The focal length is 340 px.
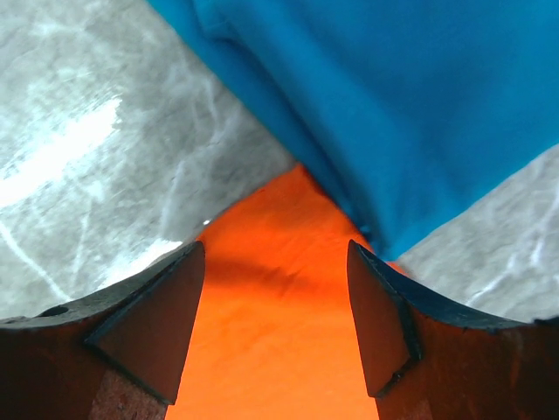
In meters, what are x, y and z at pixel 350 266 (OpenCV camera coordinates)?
(0.026, 0.024, 0.141)

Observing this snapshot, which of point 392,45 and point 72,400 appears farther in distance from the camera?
point 392,45

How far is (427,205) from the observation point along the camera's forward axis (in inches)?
5.71

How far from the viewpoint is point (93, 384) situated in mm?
66

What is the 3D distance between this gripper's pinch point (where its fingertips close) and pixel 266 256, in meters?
0.013

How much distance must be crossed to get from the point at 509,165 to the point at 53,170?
0.183 metres

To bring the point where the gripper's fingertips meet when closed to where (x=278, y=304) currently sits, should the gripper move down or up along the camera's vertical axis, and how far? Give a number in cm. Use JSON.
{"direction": "down", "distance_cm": 3.1}

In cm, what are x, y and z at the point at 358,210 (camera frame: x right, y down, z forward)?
(3.1, 0.1, 14.7)

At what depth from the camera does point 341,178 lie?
137mm

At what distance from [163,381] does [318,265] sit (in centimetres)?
8.8

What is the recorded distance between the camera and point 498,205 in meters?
0.177

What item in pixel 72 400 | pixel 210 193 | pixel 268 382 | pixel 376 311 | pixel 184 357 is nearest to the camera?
pixel 72 400

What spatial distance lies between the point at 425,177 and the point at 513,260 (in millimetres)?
105

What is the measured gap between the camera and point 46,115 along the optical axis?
0.121m

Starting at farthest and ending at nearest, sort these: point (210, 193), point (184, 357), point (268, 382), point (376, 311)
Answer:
point (268, 382) → point (210, 193) → point (184, 357) → point (376, 311)

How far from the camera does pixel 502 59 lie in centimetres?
11.8

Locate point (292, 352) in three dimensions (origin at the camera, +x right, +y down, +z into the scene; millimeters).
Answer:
(3, 82, 196)

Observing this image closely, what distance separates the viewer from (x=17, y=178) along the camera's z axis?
12.8 cm

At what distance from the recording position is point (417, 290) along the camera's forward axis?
0.303 ft

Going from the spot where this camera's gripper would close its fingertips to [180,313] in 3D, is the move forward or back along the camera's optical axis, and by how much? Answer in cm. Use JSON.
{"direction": "back", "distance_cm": 3.4}

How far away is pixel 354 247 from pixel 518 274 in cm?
13.3

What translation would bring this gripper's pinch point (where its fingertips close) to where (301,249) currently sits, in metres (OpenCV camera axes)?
(0.013, 0.001, 0.014)

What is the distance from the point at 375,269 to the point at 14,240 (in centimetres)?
14.3

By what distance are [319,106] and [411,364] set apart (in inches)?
3.17

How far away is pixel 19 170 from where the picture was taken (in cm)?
12.7

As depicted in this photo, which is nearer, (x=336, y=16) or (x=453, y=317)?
(x=453, y=317)
